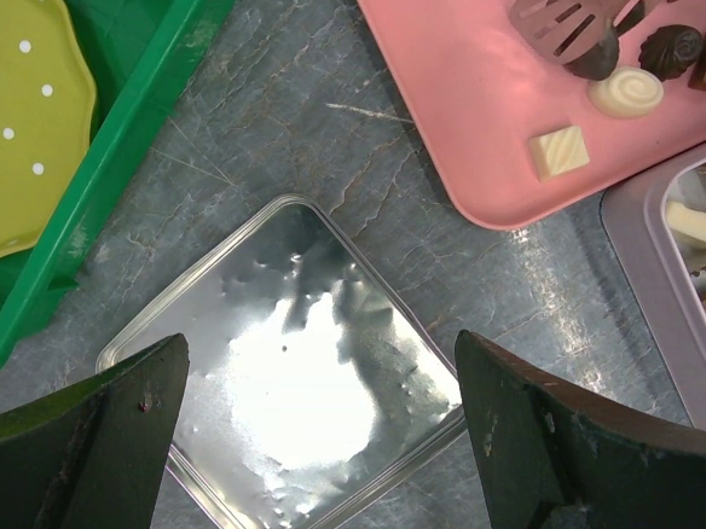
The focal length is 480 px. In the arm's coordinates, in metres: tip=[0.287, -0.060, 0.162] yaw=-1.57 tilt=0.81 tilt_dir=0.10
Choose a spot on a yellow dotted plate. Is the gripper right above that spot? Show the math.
Yellow dotted plate: at (13, 89)
Where the gripper would land: (346, 297)
Offset right in the image ≈ -0.203 m
Offset up in the image ≈ 0.128 m
Image right, in the arm's axes = (cos(yaw), sin(yaw)) = (cos(-1.57), sin(-1.57)) = (0.001, -1.000)
Image up, in the arm's axes = (-sin(yaw), cos(yaw)) = (1.000, 0.001)
Move = offset right × image right + offset up × image up = -0.203 × (0.001, -1.000) + 0.128 × (1.000, 0.001) = (0.128, 0.203) m
New position = tip + move = (0.287, -0.060) + (0.128, 0.203) = (0.415, 0.143) m
Length of the move = √(0.128² + 0.203²) = 0.240 m
Lined up (within 0.02 m)? 0.240 ≥ 0.02, so no
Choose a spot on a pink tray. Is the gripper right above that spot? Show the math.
Pink tray: at (481, 94)
Where the gripper would land: (346, 297)
Offset right in the image ≈ 0.080 m
Offset up in the image ≈ 0.121 m
Image right, in the arm's axes = (cos(yaw), sin(yaw)) = (cos(-1.57), sin(-1.57)) = (0.001, -1.000)
Image up, in the arm's axes = (-sin(yaw), cos(yaw)) = (1.000, 0.001)
Move = offset right × image right + offset up × image up = 0.080 × (0.001, -1.000) + 0.121 × (1.000, 0.001) = (0.121, -0.080) m
New position = tip + move = (0.287, -0.060) + (0.121, -0.080) = (0.408, -0.140) m
Length of the move = √(0.121² + (-0.080)²) = 0.145 m
Lined up (within 0.02 m)? 0.145 ≥ 0.02, so no
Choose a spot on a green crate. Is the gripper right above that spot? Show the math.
Green crate: at (134, 29)
Where the gripper would land: (346, 297)
Offset right in the image ≈ -0.129 m
Offset up in the image ≈ 0.165 m
Image right, in the arm's axes = (cos(yaw), sin(yaw)) = (cos(-1.57), sin(-1.57)) = (0.001, -1.000)
Image up, in the arm's axes = (-sin(yaw), cos(yaw)) = (1.000, 0.001)
Move = offset right × image right + offset up × image up = -0.129 × (0.001, -1.000) + 0.165 × (1.000, 0.001) = (0.165, 0.129) m
New position = tip + move = (0.287, -0.060) + (0.165, 0.129) = (0.452, 0.069) m
Length of the move = √(0.165² + 0.129²) = 0.209 m
Lined up (within 0.02 m)? 0.209 ≥ 0.02, so no
